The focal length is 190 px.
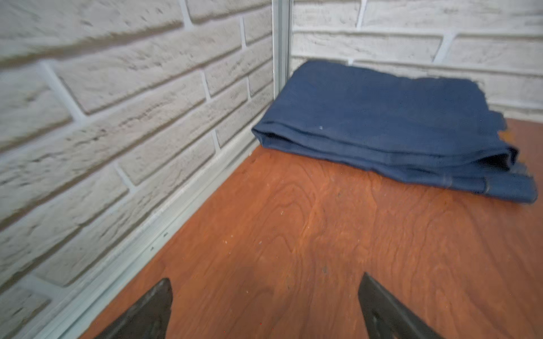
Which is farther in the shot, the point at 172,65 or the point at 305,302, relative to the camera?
the point at 172,65

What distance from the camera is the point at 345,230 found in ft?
0.657

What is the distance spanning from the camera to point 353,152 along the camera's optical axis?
0.884 feet

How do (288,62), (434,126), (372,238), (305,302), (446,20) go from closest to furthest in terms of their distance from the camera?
(305,302), (372,238), (434,126), (446,20), (288,62)

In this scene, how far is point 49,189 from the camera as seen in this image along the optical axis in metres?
0.170

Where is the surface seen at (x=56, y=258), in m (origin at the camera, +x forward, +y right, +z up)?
(0.187, -0.209, -0.077)

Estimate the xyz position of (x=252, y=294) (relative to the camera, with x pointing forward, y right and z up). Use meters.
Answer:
(0.165, -0.012, -0.097)

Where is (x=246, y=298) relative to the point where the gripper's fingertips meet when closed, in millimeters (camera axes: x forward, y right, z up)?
(69, -17, -48)

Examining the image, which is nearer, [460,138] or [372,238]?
[372,238]

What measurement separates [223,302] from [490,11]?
0.514m

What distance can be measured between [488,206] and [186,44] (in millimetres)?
398

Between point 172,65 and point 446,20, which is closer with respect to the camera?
point 172,65

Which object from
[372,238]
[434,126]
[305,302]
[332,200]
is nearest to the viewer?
[305,302]

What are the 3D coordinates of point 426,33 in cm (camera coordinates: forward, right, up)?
(33.0, 27.7, 23.0)

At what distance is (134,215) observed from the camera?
0.813ft

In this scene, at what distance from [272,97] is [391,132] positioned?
0.978ft

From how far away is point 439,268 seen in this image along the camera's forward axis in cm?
16.9

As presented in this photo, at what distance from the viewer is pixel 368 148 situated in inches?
10.59

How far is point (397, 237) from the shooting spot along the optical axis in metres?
0.190

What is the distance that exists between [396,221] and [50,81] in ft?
1.113

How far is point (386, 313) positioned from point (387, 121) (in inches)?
11.07

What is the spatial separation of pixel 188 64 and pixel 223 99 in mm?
84

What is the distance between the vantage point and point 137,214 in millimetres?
251

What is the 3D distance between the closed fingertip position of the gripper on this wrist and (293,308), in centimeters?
8.3

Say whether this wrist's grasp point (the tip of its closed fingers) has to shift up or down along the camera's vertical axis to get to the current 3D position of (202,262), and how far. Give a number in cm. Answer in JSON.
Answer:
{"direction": "down", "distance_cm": 3.0}

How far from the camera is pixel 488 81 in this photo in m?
0.324

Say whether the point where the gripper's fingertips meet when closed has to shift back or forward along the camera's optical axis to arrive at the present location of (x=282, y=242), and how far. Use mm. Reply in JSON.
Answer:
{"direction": "forward", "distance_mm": 102}
